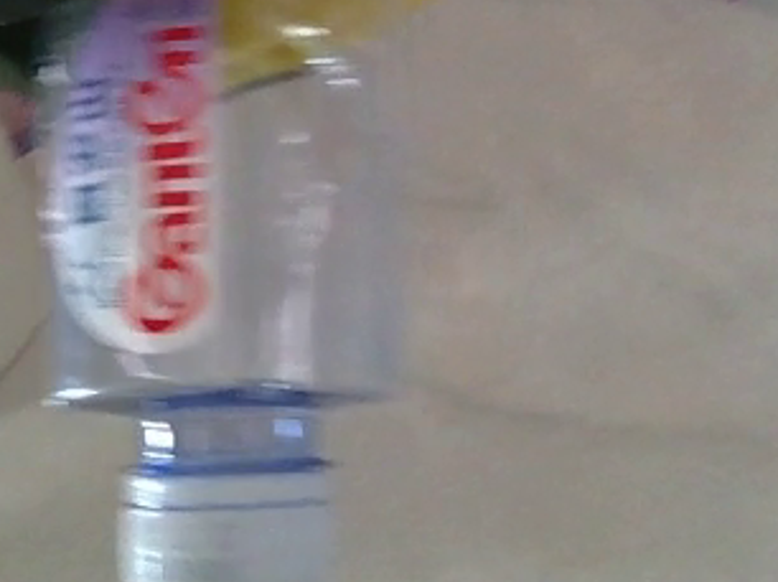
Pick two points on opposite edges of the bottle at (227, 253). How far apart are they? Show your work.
True span ≈ 5.3 cm
Opposite edges: (52, 247), (397, 259)
Apparent span = √((397 − 52)² + (259 − 247)²) = 345 px
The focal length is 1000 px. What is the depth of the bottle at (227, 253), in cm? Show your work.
Depth = focal length × true span ÷ apparent span = 1000 × 5.3 ÷ 345 = 15.4 cm
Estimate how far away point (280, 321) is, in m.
0.147
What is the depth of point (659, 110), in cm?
57.8
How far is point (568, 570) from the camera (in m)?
0.375
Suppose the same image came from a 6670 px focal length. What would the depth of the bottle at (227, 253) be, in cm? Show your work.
Depth = focal length × true span ÷ apparent span = 6670 × 5.3 ÷ 345 = 102.5 cm
